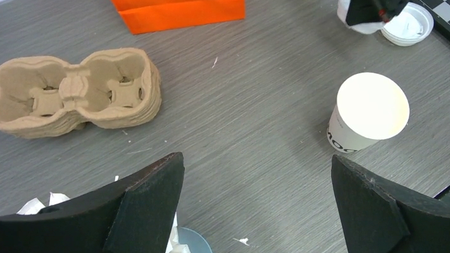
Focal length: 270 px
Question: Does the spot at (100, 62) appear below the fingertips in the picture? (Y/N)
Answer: N.

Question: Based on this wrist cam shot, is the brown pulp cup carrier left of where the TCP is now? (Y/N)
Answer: Y.

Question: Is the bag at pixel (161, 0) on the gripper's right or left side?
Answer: Left.

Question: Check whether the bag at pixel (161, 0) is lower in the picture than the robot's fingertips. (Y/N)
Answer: N.

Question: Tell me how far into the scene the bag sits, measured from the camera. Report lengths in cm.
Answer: 44.3 cm.

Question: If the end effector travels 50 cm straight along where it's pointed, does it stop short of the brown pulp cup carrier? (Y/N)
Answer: N.

